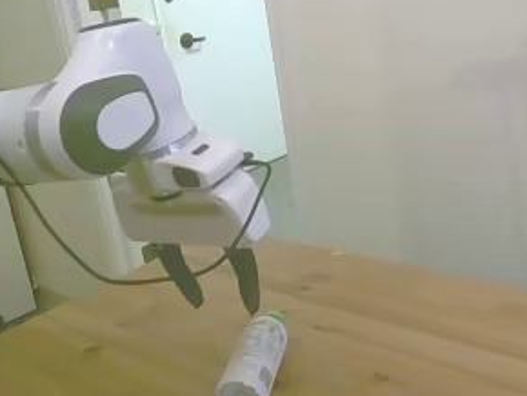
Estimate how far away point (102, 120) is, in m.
0.64
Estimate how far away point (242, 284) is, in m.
0.79
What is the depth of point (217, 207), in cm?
74.8
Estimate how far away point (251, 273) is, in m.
0.80
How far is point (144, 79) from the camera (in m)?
0.70
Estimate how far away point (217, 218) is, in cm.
75.2
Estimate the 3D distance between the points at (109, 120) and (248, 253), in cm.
23.0
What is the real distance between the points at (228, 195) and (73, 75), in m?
0.19
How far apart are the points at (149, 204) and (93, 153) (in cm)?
17.7
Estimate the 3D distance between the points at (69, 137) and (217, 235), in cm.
20.2
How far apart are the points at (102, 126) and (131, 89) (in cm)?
4.9
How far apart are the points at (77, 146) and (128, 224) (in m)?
0.23
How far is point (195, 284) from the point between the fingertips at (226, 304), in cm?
4.7
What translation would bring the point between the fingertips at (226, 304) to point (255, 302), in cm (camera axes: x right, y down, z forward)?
3.8, -0.9, -3.0
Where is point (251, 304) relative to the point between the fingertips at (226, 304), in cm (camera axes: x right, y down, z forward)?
3.4, -0.8, -3.6
